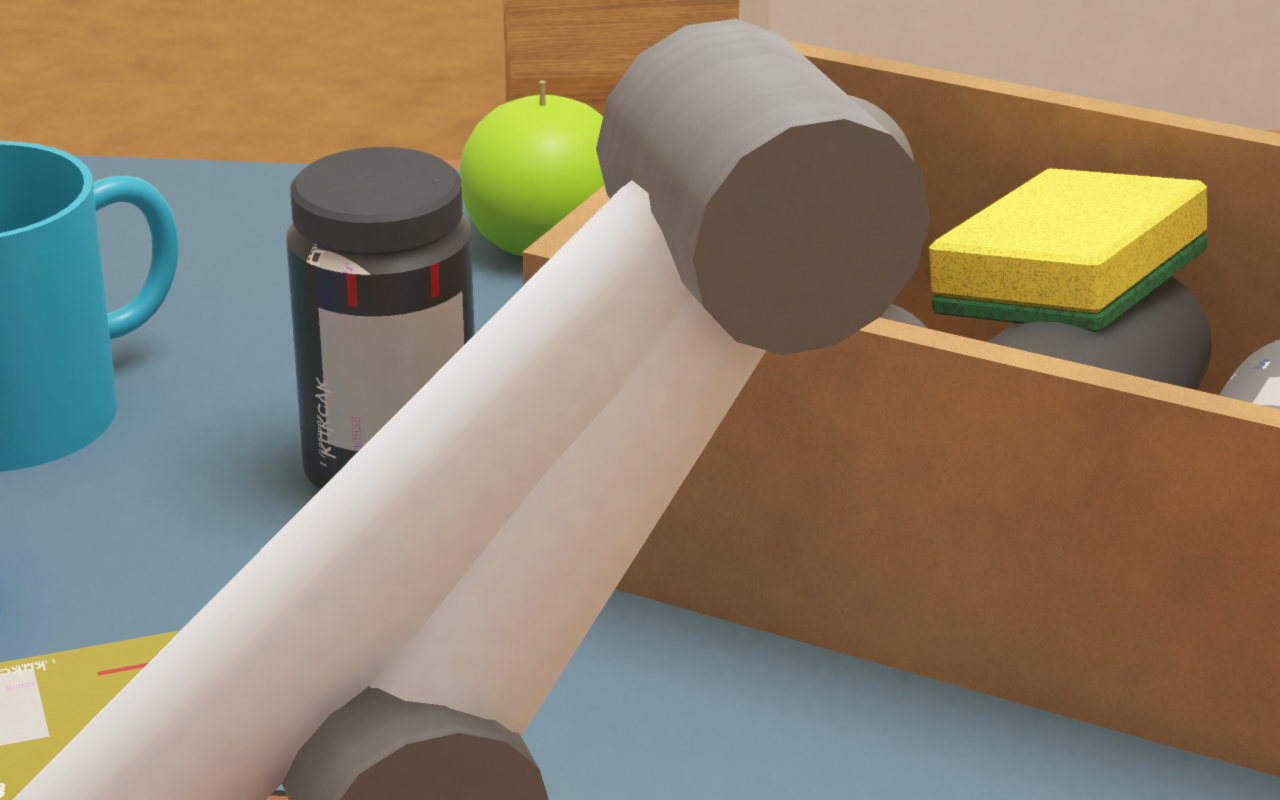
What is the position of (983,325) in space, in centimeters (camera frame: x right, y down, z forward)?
(13.0, -2.8, 105.6)

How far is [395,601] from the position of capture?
61.4cm

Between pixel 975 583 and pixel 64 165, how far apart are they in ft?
1.25

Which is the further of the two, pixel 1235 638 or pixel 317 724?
pixel 1235 638

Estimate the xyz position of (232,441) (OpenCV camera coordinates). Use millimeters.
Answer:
(-150, 15, 1031)

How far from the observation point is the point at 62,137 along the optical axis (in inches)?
129.02

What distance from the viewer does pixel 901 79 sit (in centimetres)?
102.4

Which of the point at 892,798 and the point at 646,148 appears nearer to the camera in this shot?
the point at 646,148

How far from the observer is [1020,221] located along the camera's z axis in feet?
3.06

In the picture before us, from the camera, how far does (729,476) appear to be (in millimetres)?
900

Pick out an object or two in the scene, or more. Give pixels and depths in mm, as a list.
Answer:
- mug (64,300): 996 mm

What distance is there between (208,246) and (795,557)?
373 millimetres

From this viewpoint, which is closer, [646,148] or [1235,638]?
[646,148]

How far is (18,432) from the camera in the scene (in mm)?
1007

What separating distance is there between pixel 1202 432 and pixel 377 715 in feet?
0.98

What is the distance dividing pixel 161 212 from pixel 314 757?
46.6 centimetres

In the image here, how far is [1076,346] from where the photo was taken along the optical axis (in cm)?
88.5

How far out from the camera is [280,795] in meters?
0.85
